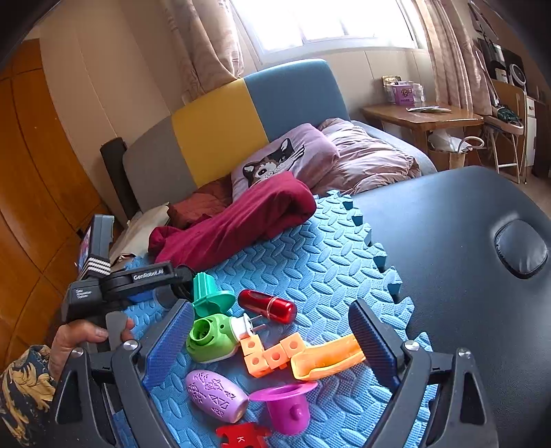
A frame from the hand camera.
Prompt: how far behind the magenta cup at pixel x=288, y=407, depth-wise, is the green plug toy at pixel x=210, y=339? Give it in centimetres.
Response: The camera's distance to the green plug toy at pixel x=210, y=339 is greater than its distance to the magenta cup at pixel x=288, y=407 by 6.9 cm.

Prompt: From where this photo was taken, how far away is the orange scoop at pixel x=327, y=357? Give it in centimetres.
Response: The depth of the orange scoop at pixel x=327, y=357 is 15.9 cm.

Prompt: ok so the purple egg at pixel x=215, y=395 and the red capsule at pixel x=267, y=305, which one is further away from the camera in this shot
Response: Of the purple egg at pixel x=215, y=395 and the red capsule at pixel x=267, y=305, the more remote from the camera is the red capsule.

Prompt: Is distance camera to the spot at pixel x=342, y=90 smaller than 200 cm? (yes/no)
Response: yes

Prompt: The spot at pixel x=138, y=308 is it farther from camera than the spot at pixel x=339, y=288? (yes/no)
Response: yes

